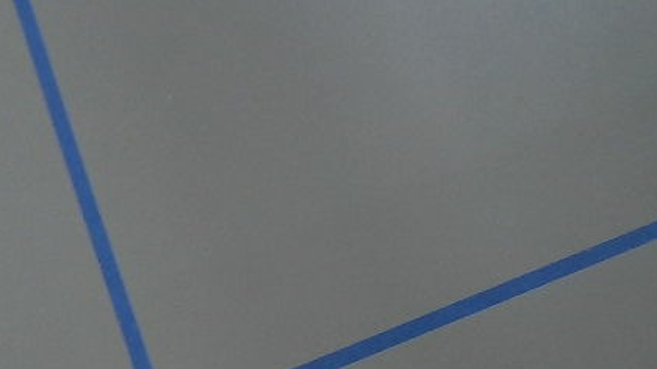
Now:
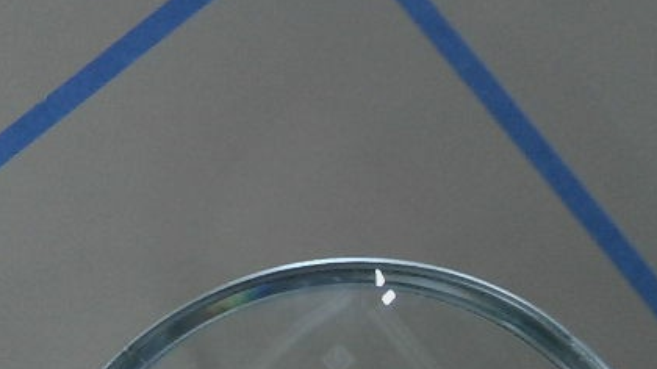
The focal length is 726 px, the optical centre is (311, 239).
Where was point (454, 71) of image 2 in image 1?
out of view
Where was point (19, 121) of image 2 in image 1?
[568, 257]
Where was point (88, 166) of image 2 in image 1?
[604, 296]
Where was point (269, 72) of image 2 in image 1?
out of view
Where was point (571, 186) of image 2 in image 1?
out of view
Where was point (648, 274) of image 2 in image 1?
out of view
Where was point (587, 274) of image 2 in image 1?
out of view
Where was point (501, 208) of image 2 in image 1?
out of view
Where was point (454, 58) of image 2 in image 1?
out of view
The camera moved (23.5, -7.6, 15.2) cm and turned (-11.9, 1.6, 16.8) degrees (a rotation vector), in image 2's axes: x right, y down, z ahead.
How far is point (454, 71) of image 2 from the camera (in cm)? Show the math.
In image 1: out of view, so can't triangulate
Estimated depth ~ 27.6 cm
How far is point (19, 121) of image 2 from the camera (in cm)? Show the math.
In image 1: (568, 257)
Lens distortion: small
With the camera's turn undone = (568, 257) rotated by (11.9, -1.6, -16.8) degrees = (524, 33)
Parallax in x = 524 - 19 = 505 px
Pixels from centre = 524 - 311 = 213 px
Depth = (focal length * move right - pixels from centre * move ahead) / parallax = (726 * 23.5 - 213 * 15.2) / 505 = (17061 - 3237.6) / 505 = 13823.4 / 505 = 27.4 cm
